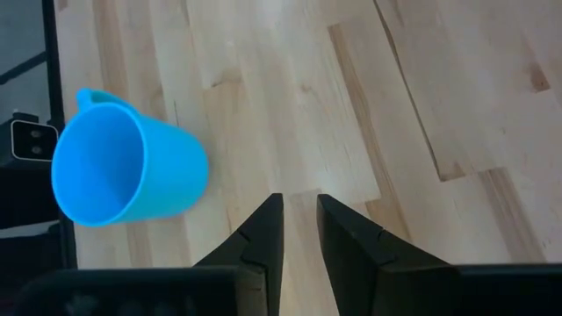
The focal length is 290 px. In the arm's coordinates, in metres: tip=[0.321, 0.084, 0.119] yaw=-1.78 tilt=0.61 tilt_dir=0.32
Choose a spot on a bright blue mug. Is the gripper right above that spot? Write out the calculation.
Bright blue mug: pixel (123, 171)
Going straight down, the gripper lands at: (346, 204)
Offset right in the picture: about -0.189 m
Offset up in the picture: about 0.029 m
Picture right, in the arm's axes = (cos(yaw), sin(yaw)) = (cos(-1.78), sin(-1.78)) = (-0.208, -0.978)
Picture up, in the arm's axes = (-sin(yaw), cos(yaw)) = (0.978, -0.208)
Move = offset right * picture right + offset up * picture up = -0.189 * (-0.208, -0.978) + 0.029 * (0.978, -0.208) = (0.068, 0.179) m
Target = tip + move = (0.321, 0.084) + (0.068, 0.179) = (0.389, 0.263) m
Distance to move = sqrt(0.068^2 + 0.179^2) = 0.191 m
Lined up (within 0.02 m)? 0.191 >= 0.02, so no
